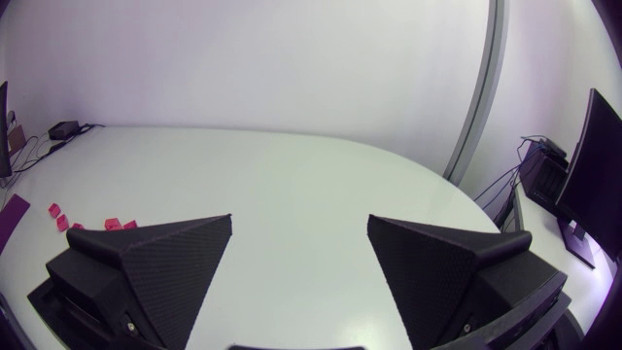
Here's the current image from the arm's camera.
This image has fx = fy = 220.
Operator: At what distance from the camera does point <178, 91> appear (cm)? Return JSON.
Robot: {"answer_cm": 68.5}
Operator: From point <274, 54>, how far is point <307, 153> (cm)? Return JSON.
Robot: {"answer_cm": 33.0}
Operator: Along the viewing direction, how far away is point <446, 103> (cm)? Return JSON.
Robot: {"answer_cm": 71.1}
